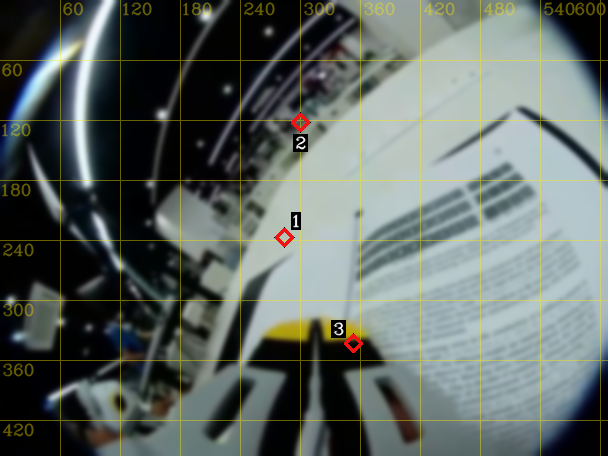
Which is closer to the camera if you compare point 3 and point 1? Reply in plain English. Closer: point 3
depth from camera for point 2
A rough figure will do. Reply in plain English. About 4.97 meters from the camera.
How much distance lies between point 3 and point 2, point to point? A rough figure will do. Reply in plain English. Just about 5.80 meters.
